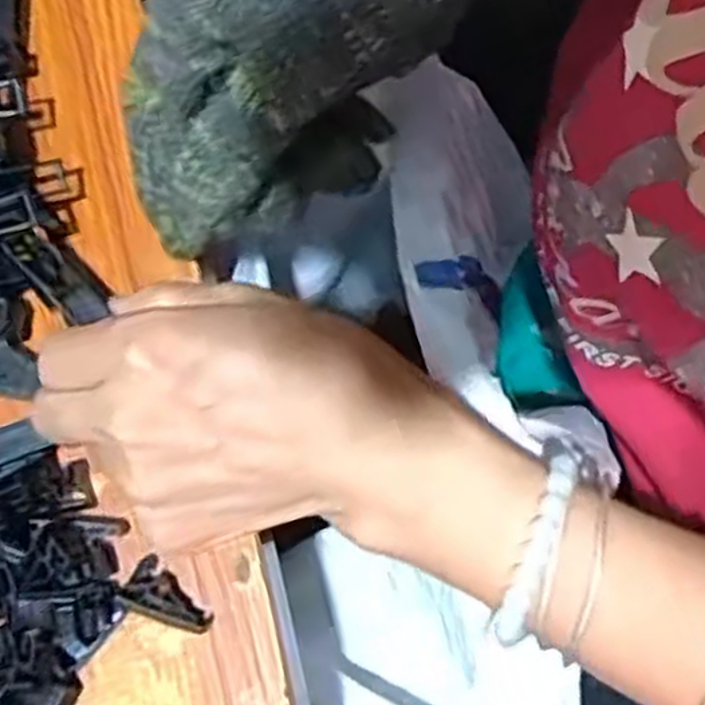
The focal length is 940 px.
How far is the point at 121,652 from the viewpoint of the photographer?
0.314 meters

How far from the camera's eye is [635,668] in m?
0.262

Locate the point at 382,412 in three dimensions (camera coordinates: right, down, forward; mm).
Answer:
(9, 17, 265)

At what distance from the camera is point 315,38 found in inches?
10.59

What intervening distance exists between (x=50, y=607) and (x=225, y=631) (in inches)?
2.15

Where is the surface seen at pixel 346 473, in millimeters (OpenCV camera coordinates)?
(-1, 34, 268)

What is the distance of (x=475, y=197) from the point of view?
0.355 metres

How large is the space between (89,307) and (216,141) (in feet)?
0.249

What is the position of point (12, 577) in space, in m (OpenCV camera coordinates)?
(-0.104, 0.069, 0.304)

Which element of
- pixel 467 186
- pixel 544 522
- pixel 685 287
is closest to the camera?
pixel 685 287

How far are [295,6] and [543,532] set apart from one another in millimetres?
165

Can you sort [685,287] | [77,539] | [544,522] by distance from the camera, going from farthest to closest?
[77,539] > [544,522] > [685,287]

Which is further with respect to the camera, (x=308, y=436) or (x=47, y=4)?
(x=47, y=4)

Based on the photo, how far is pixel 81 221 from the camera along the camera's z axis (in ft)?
1.149

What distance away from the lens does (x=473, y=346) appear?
31.7 cm

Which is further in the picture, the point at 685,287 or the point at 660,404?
the point at 660,404

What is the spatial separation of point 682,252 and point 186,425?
0.137m

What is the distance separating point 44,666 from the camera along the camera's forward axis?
299 mm

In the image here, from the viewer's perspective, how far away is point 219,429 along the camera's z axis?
260mm

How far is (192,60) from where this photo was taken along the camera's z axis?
0.919 feet

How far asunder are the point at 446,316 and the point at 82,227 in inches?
5.45

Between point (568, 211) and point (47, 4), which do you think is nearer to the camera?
point (568, 211)

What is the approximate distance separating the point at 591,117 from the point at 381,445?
0.109 meters
